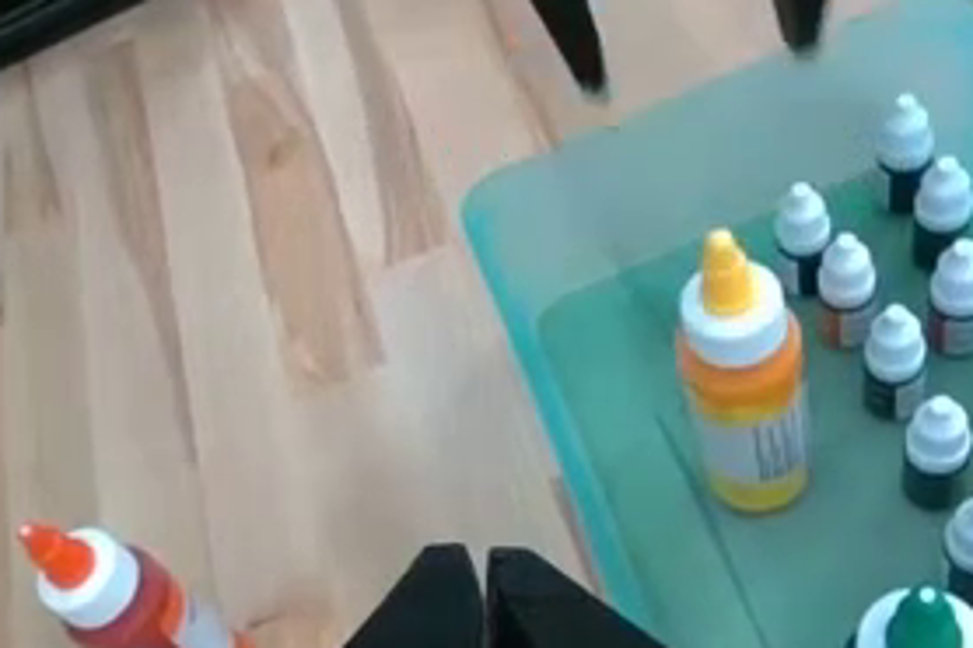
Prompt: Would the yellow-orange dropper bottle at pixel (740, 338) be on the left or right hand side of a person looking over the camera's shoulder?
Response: Right

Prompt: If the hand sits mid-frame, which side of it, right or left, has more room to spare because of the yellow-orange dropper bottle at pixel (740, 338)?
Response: Left

